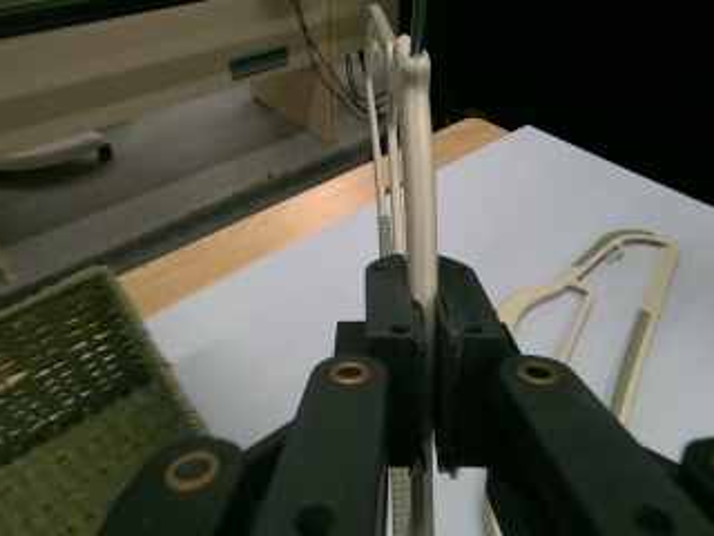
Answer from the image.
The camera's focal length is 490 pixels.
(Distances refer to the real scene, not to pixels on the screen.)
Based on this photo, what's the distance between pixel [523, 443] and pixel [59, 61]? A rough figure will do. 144cm
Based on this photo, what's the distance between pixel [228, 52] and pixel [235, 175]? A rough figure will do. 41cm
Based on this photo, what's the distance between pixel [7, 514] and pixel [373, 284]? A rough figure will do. 36cm
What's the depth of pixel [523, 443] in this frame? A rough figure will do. 6cm
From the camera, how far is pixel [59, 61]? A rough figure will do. 118cm
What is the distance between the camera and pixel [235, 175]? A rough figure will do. 170cm
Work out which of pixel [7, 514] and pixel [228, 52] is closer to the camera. pixel [7, 514]
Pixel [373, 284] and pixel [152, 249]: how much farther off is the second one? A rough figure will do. 133cm
